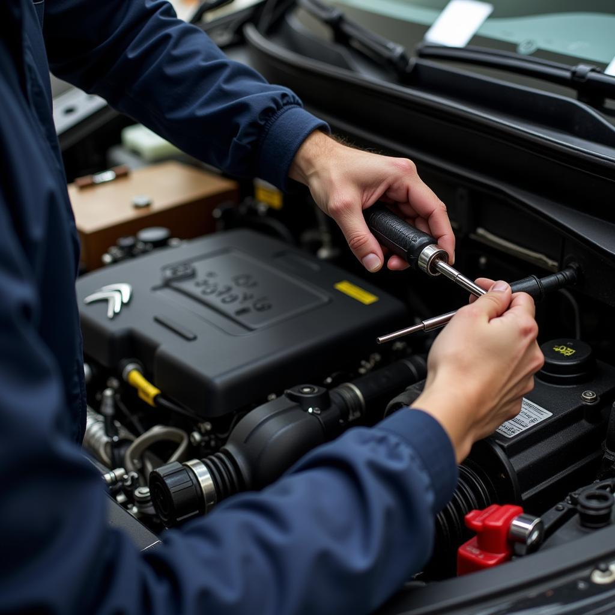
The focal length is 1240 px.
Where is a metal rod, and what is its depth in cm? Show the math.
Pixel: (418, 328)
Edges: (376, 342), (456, 311)
Size in the image = √((456 − 376)² + (342 − 311)²) = 86 px
Physical size ≈ 9.0 cm
Distance from the camera = focal length × physical size ÷ size in the image = 1240 × 9.0 ÷ 86 = 129.8 cm
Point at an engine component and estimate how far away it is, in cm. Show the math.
Pixel: (232, 319)
Edges: (81, 324), (404, 314)
Size in the image = √((404 − 81)² + (324 − 314)²) = 323 px
Physical size ≈ 43.2 cm
Distance from the camera = focal length × physical size ÷ size in the image = 1240 × 43.2 ÷ 323 = 165.8 cm
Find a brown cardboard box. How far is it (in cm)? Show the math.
Pixel: (167, 207)
Edges: (77, 223), (236, 184)
Size in the image = √((236 − 77)² + (223 − 184)²) = 164 px
Physical size ≈ 28.3 cm
Distance from the camera = focal length × physical size ÷ size in the image = 1240 × 28.3 ÷ 164 = 214.0 cm
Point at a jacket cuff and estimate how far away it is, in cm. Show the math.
Pixel: (427, 450)
Edges: (403, 409), (452, 496)
Size in the image = √((452 − 403)² + (496 − 409)²) = 100 px
Physical size ≈ 8.8 cm
Distance from the camera = focal length × physical size ÷ size in the image = 1240 × 8.8 ÷ 100 = 109.1 cm
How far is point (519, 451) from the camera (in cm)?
133.2
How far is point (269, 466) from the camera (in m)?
1.42
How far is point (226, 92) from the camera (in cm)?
154.2
